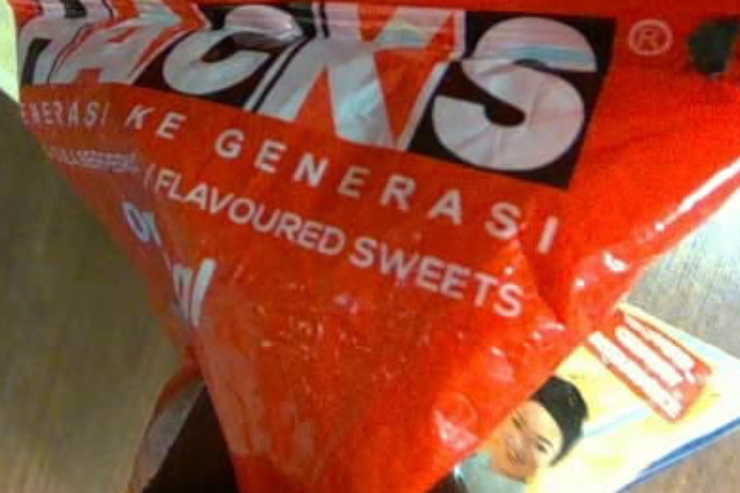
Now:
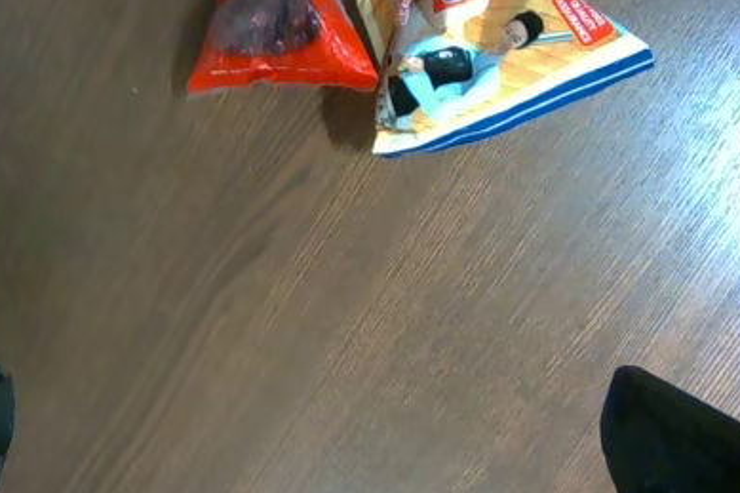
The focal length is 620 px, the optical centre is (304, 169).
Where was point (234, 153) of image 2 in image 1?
out of view
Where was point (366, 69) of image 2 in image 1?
out of view
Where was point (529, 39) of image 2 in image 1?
[567, 439]
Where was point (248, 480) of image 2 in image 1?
out of view
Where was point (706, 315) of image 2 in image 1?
out of view
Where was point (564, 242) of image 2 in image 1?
out of view
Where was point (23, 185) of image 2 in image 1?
out of view
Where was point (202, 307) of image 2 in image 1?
out of view
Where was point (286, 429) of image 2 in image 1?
out of view
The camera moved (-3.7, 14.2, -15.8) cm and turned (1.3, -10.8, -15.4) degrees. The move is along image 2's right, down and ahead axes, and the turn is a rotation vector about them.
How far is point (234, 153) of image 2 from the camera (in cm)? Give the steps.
In image 1: out of view, so can't triangulate
Estimated depth: about 36.9 cm
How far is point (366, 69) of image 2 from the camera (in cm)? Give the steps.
In image 1: out of view, so can't triangulate
Estimated depth: about 29.7 cm
